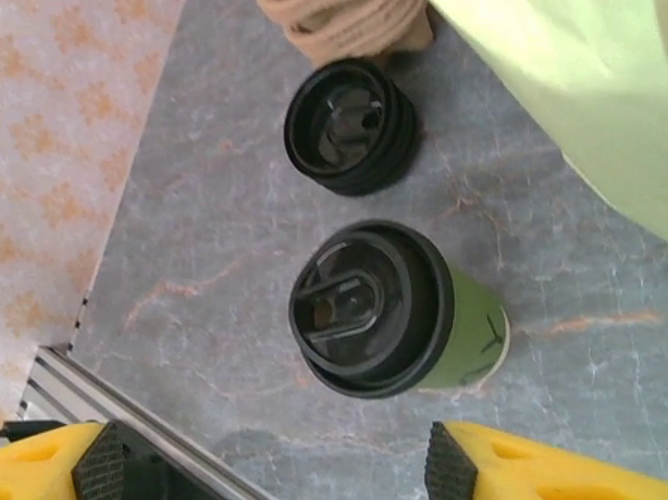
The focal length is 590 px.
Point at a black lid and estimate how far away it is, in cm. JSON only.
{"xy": [372, 299], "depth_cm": 27.7}
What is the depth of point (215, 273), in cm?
54.9
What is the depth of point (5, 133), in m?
0.691
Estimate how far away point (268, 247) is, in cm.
51.0
